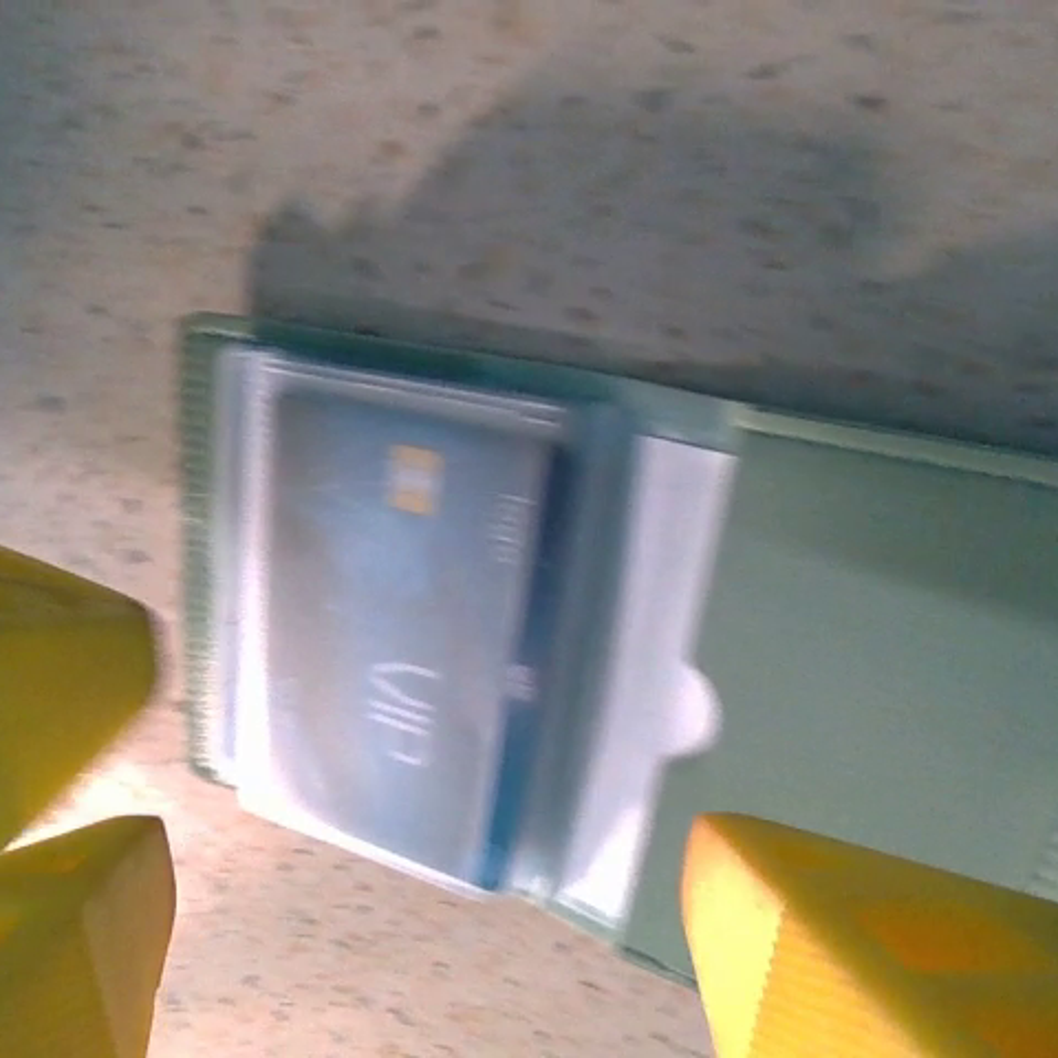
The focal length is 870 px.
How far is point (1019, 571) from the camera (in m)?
0.120
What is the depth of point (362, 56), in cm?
13.8
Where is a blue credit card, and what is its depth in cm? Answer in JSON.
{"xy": [402, 508], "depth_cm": 14.7}
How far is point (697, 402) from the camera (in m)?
0.132
